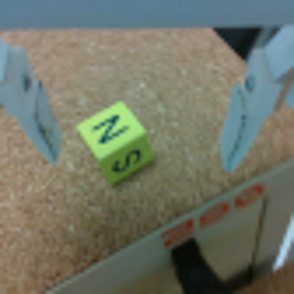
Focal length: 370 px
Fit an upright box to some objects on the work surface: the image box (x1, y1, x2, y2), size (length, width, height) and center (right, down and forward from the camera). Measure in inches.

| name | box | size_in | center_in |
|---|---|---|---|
| yellow letter cube | [77, 102, 154, 182] | [1.4, 1.3, 1.4] | [-0.8, 0.0, 9.7] |

